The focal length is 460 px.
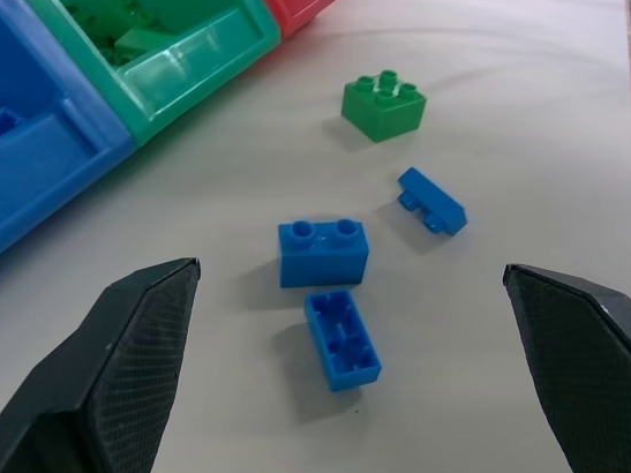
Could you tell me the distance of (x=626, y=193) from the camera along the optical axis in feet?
0.748

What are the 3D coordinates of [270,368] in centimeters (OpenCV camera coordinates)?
(-1.6, 4.6, 15.6)

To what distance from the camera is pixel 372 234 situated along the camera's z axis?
8.02 inches

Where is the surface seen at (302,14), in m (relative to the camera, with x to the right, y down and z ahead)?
(-0.008, -0.141, 0.291)

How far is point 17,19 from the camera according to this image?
0.537 feet

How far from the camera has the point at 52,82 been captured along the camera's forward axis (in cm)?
17.0

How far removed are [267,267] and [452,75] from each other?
7.73 inches

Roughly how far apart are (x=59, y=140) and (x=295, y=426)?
133mm

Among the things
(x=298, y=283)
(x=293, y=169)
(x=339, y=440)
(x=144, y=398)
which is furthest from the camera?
(x=293, y=169)

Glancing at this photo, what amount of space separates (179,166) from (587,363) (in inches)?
7.74

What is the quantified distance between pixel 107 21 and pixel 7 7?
13.1 centimetres

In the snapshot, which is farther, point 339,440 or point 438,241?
point 438,241

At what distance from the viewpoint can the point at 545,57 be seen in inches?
12.84

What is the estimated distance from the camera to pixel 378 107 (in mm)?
242

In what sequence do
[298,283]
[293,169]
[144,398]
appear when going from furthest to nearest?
1. [293,169]
2. [298,283]
3. [144,398]

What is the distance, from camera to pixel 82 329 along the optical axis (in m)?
0.068

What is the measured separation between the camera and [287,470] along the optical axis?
13.2 centimetres

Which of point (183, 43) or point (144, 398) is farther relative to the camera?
point (183, 43)

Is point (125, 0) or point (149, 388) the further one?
point (125, 0)

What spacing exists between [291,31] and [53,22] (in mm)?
144

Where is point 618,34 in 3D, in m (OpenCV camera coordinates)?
(0.248, -0.166, 0.369)

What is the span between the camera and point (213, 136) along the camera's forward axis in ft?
0.795

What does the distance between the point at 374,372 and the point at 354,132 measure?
0.494 feet
